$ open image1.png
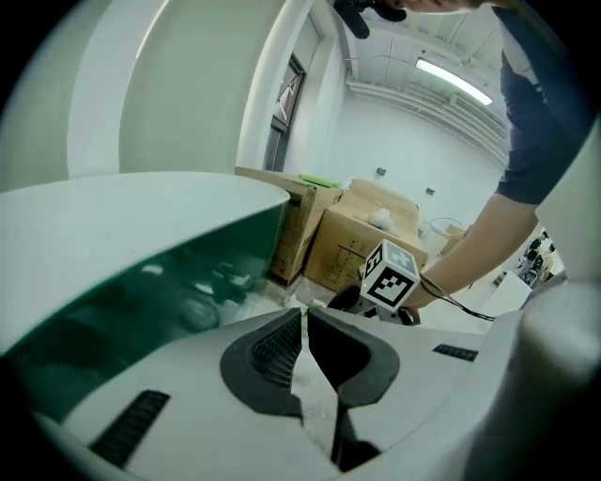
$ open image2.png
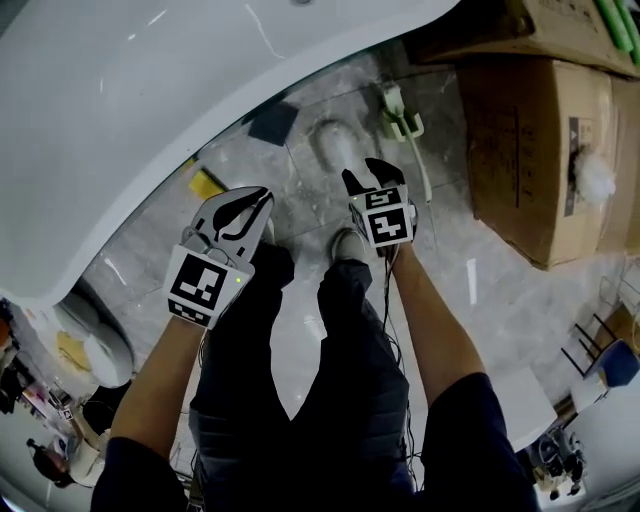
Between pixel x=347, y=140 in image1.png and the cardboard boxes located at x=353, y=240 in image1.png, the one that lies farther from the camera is pixel x=347, y=140 in image1.png.
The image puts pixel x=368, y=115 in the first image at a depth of 7 feet.
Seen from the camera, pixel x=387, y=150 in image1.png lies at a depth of 7 feet.
